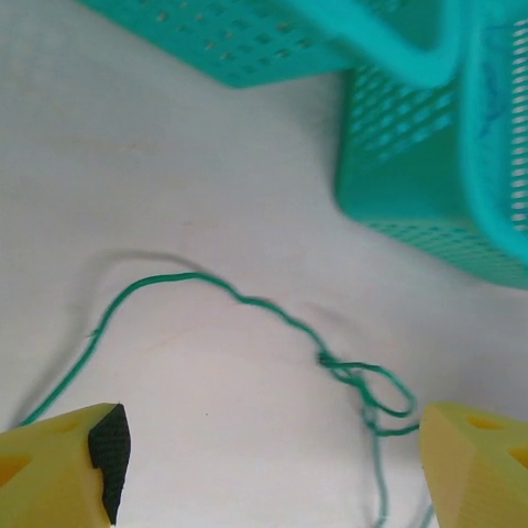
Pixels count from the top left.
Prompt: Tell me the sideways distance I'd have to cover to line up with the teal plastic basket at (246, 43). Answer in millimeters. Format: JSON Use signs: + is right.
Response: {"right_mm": -10}

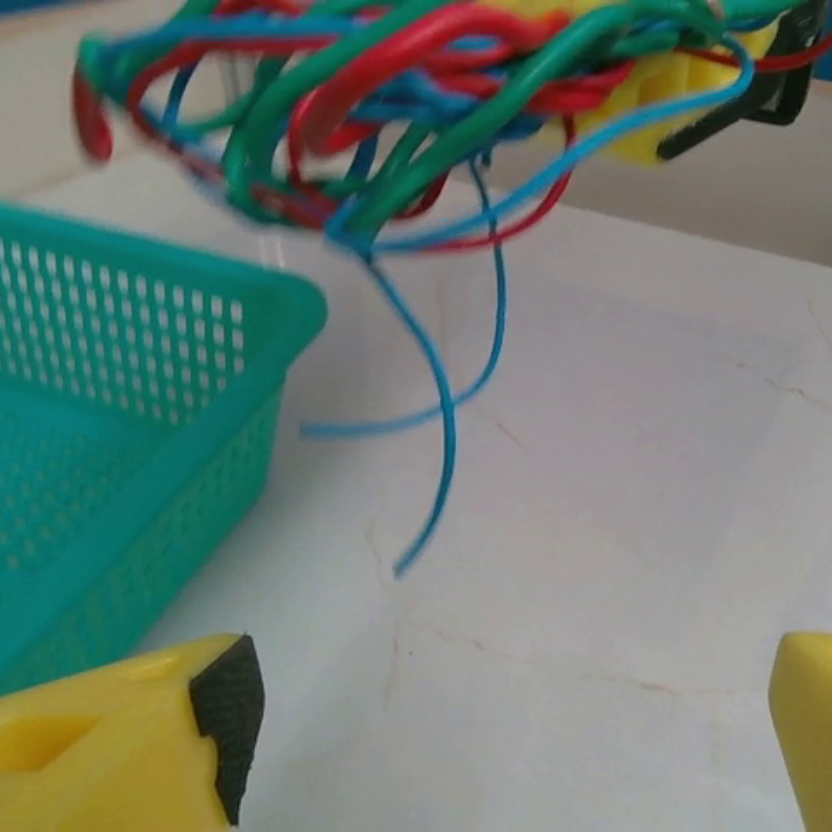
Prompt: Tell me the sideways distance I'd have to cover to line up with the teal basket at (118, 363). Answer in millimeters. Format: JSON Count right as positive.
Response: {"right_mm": -201}

